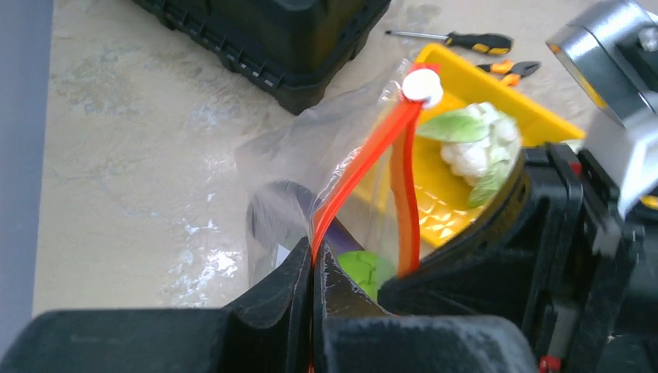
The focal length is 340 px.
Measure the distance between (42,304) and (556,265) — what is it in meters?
0.534

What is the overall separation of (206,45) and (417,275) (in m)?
0.376

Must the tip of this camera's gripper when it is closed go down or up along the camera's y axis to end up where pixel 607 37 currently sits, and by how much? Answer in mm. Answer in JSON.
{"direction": "up", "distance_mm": 74}

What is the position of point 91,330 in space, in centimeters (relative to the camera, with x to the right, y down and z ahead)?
(-2.3, 1.3, 3.1)

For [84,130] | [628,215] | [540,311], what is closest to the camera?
[628,215]

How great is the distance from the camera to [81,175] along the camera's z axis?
0.445 metres

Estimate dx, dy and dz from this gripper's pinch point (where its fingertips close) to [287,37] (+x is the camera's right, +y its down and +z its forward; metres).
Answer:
(-0.037, -0.168, 0.170)

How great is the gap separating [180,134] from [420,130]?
13.07 inches

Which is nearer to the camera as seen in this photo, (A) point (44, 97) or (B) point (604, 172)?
(B) point (604, 172)

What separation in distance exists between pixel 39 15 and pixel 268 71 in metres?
0.398

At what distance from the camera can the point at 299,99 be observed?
1.417 feet

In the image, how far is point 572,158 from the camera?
144 millimetres

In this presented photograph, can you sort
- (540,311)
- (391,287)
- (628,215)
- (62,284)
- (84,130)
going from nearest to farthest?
(628,215), (540,311), (391,287), (62,284), (84,130)

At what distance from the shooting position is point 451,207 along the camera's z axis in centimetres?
47.4

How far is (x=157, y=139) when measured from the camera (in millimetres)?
465

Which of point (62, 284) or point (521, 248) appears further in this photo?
point (62, 284)

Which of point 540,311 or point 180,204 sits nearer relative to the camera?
point 540,311

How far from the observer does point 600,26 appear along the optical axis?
0.110 meters

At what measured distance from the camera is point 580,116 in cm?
53.1

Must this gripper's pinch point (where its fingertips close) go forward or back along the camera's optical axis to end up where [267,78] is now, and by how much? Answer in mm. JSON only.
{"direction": "forward", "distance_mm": 232}

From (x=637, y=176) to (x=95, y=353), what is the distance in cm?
15.7

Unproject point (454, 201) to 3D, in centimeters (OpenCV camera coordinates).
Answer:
(17.2, 1.9, 47.6)

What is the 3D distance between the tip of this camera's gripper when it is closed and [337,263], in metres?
0.038

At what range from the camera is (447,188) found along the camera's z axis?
1.574 ft

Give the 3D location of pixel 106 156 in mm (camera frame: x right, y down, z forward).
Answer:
(-310, -43, 454)

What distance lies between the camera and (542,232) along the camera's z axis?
134 mm

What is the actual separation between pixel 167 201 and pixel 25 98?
24.8 centimetres
